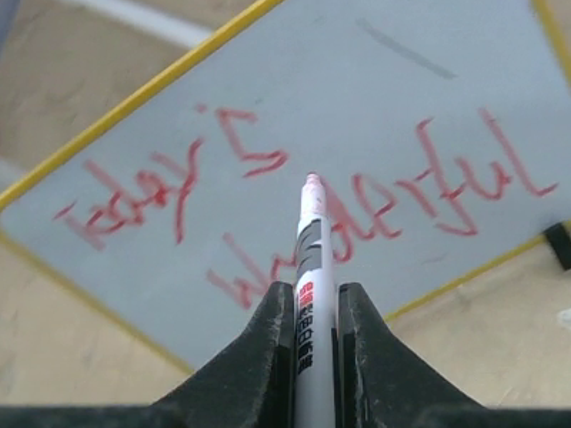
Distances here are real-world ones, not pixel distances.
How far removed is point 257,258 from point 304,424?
0.854 ft

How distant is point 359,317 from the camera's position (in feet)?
0.415

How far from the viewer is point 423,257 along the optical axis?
364 mm

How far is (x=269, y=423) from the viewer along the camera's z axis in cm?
7.5

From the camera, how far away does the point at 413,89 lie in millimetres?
297

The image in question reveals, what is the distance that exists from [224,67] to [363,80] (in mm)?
65

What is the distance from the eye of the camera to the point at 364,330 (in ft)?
0.380

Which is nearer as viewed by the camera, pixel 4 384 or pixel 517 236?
pixel 517 236

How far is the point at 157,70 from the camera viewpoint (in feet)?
2.143

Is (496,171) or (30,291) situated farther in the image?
(30,291)

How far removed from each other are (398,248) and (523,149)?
8.9 centimetres

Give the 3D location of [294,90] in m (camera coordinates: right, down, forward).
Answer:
(0.005, -0.058, 0.295)

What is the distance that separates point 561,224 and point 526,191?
34 mm

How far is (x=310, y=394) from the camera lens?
10.6 cm

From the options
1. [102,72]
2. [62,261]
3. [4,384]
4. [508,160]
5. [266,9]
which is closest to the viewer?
[266,9]

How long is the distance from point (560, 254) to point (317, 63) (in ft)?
0.615

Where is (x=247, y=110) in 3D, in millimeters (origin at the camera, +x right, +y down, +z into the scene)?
(-18, -49, 301)

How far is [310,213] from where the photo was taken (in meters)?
0.190

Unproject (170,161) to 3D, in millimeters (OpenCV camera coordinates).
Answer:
(-57, -26, 317)

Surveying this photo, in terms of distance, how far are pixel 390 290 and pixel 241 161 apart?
130 mm

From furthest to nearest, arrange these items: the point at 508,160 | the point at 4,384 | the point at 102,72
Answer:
the point at 102,72 > the point at 4,384 > the point at 508,160

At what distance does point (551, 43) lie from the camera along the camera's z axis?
28.5 cm
